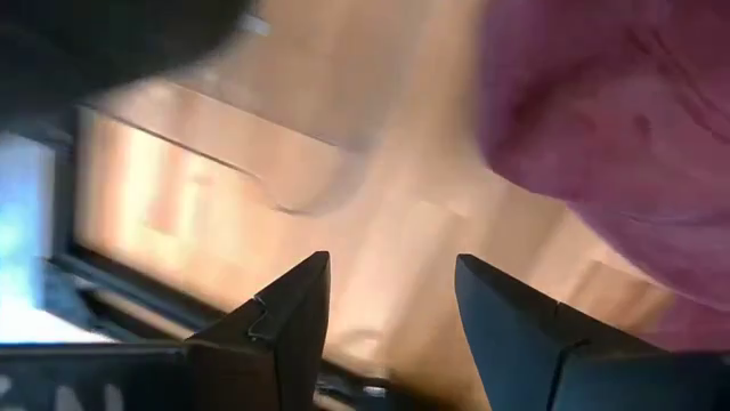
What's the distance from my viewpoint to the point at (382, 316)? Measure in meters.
0.31 m
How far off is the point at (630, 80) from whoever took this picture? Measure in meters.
0.21 m
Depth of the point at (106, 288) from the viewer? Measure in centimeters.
34 cm
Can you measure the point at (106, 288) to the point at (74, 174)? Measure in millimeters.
108 mm
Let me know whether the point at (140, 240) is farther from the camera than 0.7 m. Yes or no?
no
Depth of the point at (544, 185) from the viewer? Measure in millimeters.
242 mm
